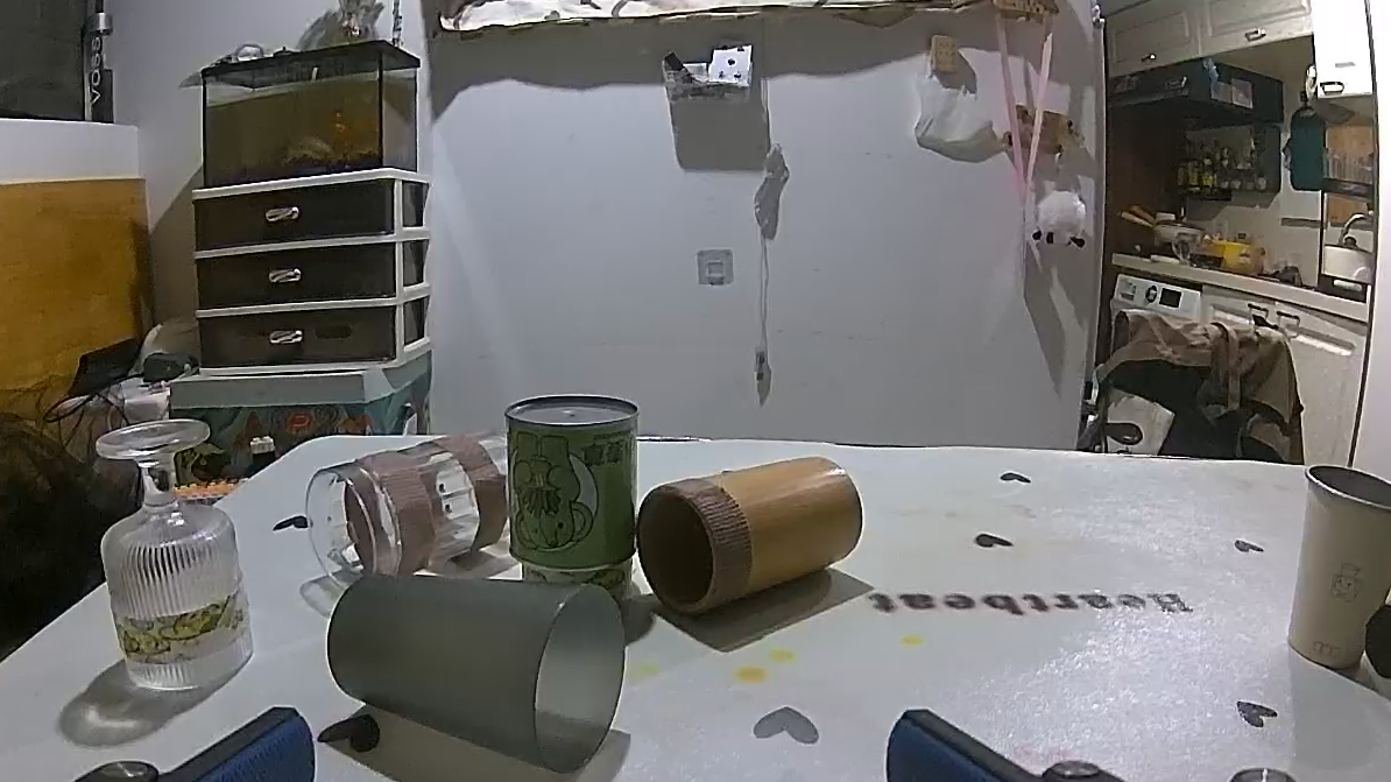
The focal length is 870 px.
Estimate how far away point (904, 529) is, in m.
0.589
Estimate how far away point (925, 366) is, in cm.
133.9
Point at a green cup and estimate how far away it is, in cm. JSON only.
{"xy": [571, 494], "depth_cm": 45.4}
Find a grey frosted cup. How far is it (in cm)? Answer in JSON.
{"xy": [475, 667], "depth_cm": 31.7}
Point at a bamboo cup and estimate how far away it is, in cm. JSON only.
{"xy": [749, 533], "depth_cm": 44.9}
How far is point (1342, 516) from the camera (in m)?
0.344
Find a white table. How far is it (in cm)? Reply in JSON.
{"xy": [1011, 713], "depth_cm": 36.5}
